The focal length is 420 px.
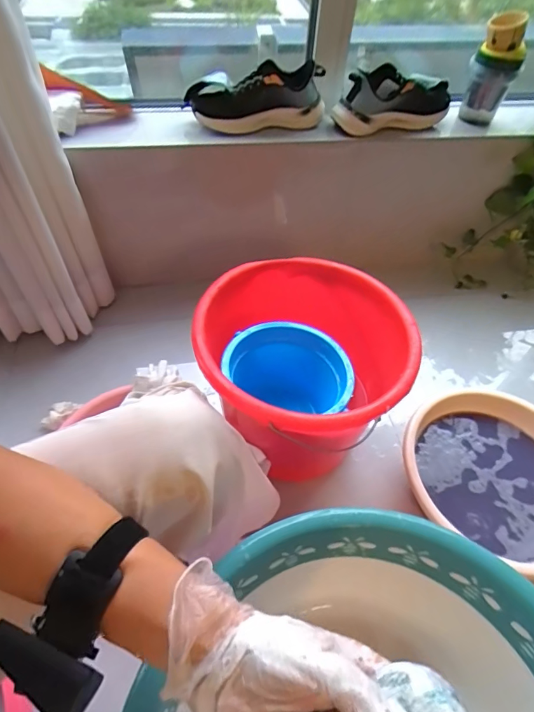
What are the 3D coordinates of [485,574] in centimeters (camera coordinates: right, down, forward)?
(18.9, 18.9, 36.6)

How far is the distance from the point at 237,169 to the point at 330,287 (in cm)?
38.5

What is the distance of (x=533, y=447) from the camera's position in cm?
79.7

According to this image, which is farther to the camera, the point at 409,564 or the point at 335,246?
the point at 335,246

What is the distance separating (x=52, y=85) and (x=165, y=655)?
0.909m

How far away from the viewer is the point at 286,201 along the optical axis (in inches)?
42.54

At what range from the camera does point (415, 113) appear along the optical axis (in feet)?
3.107

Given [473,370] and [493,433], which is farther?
[473,370]

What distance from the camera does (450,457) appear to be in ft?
2.522

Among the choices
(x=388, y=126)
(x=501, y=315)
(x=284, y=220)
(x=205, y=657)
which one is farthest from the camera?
(x=501, y=315)

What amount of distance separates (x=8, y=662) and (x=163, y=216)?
93.8 centimetres

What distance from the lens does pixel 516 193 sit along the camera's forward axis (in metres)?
1.054

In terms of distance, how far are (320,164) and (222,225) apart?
283 mm

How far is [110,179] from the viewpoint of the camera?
2.915 feet

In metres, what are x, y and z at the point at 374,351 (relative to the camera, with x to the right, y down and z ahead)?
(0.198, -0.009, 0.776)

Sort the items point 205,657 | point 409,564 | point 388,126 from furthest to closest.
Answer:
point 388,126 > point 409,564 > point 205,657

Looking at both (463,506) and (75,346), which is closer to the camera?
(463,506)

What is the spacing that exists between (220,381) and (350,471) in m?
0.412

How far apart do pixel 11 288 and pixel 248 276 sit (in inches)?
18.94

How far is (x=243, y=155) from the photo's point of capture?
34.97 inches

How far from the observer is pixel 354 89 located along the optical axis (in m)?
0.874

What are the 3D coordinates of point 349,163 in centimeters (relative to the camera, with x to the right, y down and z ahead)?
(19.7, -46.0, 101.3)

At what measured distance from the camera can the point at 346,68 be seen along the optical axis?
0.978m
